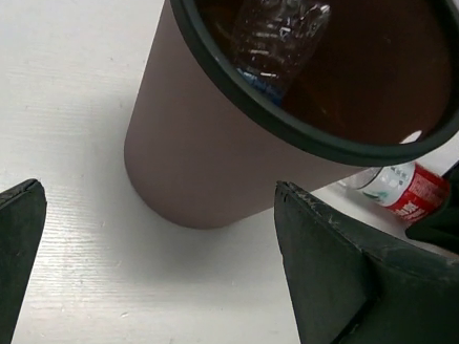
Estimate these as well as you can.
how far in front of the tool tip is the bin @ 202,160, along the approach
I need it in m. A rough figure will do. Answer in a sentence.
Counting only the direction the gripper points, the bin @ 202,160 is ahead of the jaw tips by 0.08m.
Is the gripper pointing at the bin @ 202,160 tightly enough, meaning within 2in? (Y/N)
N
